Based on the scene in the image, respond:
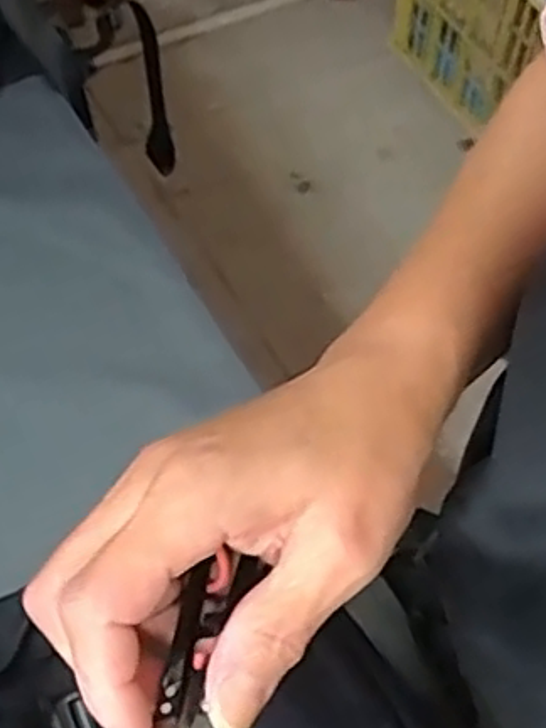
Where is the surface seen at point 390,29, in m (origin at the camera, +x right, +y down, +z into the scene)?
(0.235, -0.635, 2.032)

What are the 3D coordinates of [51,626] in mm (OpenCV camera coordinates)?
(-56, 66, 231)

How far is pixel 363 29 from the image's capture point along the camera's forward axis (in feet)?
6.734

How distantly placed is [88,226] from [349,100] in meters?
1.448

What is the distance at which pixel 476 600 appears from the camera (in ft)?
0.925

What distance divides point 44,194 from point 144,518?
0.449 meters

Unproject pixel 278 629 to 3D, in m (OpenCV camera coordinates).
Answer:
(0.001, 0.064, 0.219)

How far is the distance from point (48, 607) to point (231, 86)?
72.55 inches

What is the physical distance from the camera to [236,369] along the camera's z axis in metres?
0.563

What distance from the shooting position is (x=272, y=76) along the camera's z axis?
1995 mm

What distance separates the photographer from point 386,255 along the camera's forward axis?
189.5 cm

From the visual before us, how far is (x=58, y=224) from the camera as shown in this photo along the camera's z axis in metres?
0.617

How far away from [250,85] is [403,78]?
0.301 meters

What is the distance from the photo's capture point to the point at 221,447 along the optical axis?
0.748ft

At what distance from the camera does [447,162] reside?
196.0cm

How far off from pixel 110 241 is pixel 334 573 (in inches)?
16.59

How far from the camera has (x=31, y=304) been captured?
583 millimetres
